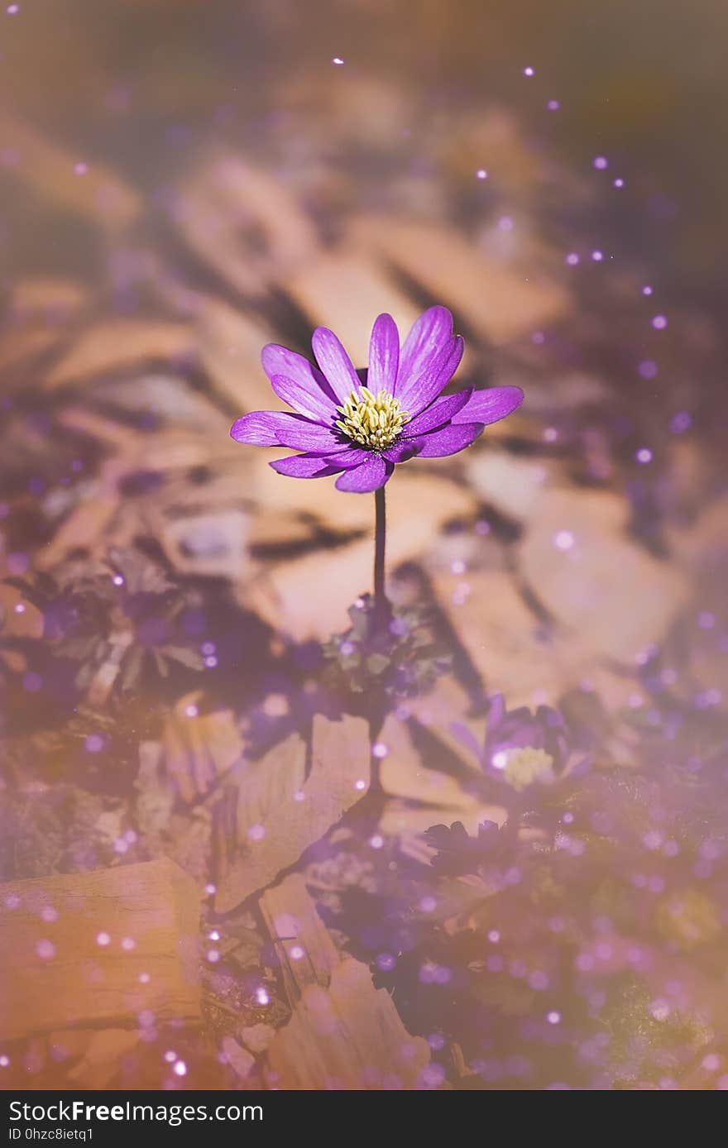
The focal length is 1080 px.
Q1. Calculate the distance from the flower stem seen at column 380, row 559 to the flower petal seen at column 284, row 432.
A1. 0.020 m

Q2. Give the depth of the flower petal seen at column 284, row 432 relative to the camera.
[A] 0.096 m [B] 0.068 m [C] 0.137 m [D] 0.195 m
A2. C

Q3. Quick one: depth of the yellow flower center seen at column 372, row 419?
[A] 0.289 m [B] 0.136 m [C] 0.613 m
A3. B

Q4. Not the pixel distance, the real one: how far is the purple flower seen at column 372, row 403 from the yellow flower center seen at column 372, row 419?
A4. 0.002 m

Q5. Tell me how far into the scene the purple flower seen at column 372, row 403 sits, measured from the camera.
[A] 0.080 m [B] 0.137 m
A5. B

Q6. Let me know the depth of the flower stem seen at column 380, row 559.
[A] 0.139 m [B] 0.066 m
A6. A

Q7. From this vantage point, how far off is the point at column 609, row 325?
[A] 0.232 m [B] 0.051 m [C] 0.085 m [D] 0.140 m
A7. D

